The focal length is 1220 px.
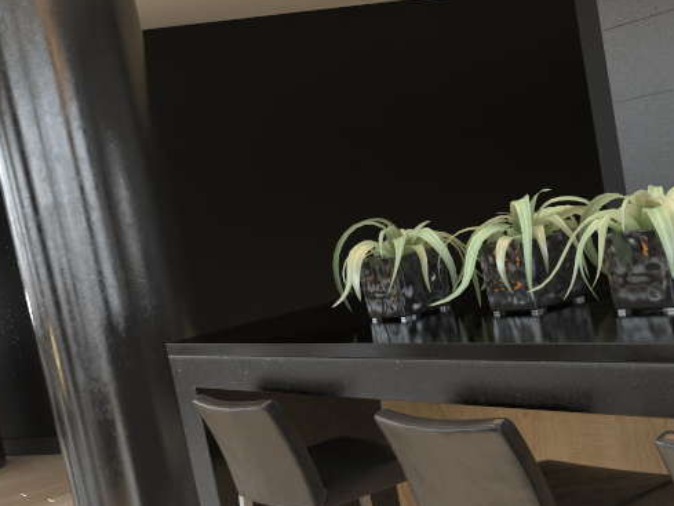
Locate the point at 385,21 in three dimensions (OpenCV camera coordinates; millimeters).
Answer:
(369, -1792, 9800)

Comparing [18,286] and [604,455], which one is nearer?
[604,455]

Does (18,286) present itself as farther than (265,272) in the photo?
No

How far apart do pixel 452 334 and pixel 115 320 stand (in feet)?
6.90

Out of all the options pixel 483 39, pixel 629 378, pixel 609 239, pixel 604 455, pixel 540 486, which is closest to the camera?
pixel 629 378

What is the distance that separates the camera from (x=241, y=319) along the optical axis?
8920 millimetres

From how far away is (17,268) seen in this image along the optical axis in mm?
8111

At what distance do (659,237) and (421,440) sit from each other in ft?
1.79

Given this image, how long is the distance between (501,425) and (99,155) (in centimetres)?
256

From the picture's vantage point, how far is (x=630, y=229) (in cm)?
224

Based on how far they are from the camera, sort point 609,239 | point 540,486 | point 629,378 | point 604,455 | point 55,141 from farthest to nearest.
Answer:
1. point 55,141
2. point 604,455
3. point 609,239
4. point 540,486
5. point 629,378

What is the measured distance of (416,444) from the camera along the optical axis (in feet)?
7.33

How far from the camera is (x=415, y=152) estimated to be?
989 centimetres

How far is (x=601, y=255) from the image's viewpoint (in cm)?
215

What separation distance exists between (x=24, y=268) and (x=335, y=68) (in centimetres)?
551

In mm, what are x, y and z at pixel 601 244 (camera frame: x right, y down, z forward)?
(460, -12, 2163)

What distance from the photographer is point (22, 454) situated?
8365mm

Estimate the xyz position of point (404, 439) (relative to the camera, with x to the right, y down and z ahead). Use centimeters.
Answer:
(13, 35, 226)

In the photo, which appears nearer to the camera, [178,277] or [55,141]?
[55,141]

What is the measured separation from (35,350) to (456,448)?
643cm

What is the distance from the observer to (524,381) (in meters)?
2.13

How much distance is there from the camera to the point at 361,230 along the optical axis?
9.56m

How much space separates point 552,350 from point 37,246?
259 centimetres
